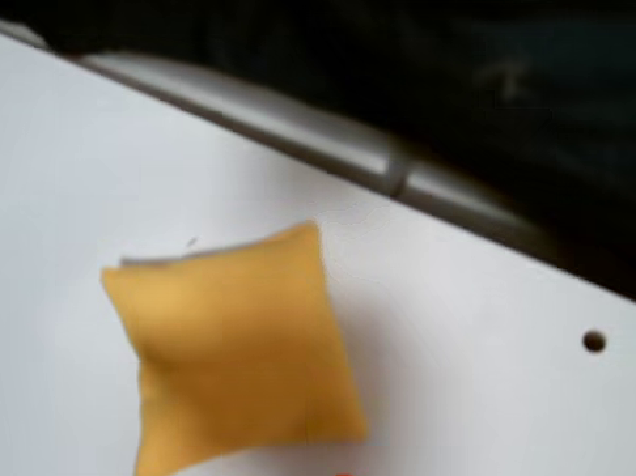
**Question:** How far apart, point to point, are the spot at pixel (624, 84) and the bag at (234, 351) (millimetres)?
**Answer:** Around 243 mm, point to point.

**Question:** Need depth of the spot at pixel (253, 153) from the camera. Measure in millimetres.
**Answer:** The spot at pixel (253, 153) sits about 206 mm away.

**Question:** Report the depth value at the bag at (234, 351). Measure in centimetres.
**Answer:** It's roughly 17.8 cm from the lens.

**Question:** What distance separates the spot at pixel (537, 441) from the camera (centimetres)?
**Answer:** Its depth is about 18.2 cm.

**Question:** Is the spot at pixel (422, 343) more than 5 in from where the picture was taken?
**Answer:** yes

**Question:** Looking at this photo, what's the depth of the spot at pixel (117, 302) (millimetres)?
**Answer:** Close to 181 mm.

